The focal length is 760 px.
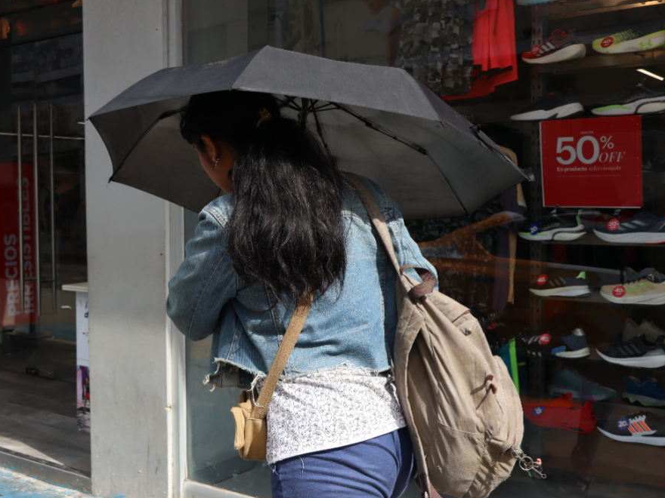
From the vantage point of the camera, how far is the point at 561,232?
333 cm

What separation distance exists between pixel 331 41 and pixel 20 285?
452cm

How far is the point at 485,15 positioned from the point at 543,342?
1.50m

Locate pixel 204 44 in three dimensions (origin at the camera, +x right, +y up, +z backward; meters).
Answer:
(-0.64, 1.02, -3.73)

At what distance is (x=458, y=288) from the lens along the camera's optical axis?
3556 millimetres

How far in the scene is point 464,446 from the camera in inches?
66.6

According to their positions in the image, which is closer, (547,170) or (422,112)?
(422,112)

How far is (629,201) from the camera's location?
319 cm

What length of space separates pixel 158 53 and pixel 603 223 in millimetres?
2210

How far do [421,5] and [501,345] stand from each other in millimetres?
1627

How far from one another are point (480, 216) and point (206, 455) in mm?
1849

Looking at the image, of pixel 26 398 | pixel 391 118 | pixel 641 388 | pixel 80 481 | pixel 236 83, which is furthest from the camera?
pixel 26 398

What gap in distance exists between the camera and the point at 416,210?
2446 millimetres

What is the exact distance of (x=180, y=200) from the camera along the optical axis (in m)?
2.56

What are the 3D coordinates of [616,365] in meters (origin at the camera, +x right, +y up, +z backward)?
(1.23, -0.51, -3.33)

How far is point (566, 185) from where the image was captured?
3312 millimetres

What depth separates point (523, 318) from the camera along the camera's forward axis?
346cm

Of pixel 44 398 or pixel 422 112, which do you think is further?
pixel 44 398

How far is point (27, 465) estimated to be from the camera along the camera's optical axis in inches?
171

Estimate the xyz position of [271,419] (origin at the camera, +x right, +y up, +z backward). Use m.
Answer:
(-0.14, -0.38, -1.69)

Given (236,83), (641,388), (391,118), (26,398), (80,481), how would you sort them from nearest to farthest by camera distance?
(236,83), (391,118), (641,388), (80,481), (26,398)

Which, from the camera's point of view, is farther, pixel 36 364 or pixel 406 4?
pixel 36 364

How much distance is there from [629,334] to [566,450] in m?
0.57
